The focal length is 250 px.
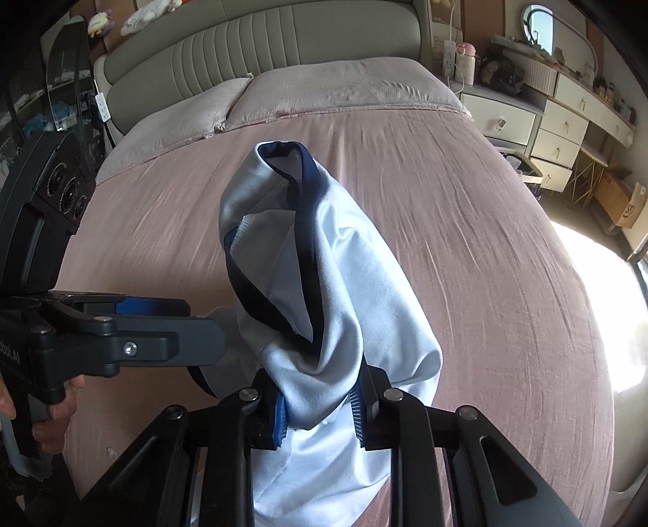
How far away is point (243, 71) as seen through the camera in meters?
0.672

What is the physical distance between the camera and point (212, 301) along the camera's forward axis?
0.819ft

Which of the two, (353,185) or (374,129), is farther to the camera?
(374,129)

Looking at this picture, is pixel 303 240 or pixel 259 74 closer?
pixel 303 240

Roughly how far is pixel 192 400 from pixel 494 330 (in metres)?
0.279

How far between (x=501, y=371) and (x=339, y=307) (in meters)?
0.171

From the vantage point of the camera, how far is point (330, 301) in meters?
0.094

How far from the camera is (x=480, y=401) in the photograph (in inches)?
6.00

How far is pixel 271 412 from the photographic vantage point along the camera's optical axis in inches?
2.93

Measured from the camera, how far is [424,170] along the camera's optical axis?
0.320 metres

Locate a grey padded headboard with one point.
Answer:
(251, 45)

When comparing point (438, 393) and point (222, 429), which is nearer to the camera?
point (222, 429)

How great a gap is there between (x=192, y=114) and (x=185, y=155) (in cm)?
21.1

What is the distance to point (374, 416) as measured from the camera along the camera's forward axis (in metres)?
0.073

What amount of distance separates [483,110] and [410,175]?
0.719 meters

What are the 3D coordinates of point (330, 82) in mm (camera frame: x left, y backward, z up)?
(-20, -538, 550)

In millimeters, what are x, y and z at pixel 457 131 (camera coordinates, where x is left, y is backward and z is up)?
(-276, -395, 308)

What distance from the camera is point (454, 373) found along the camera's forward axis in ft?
0.557
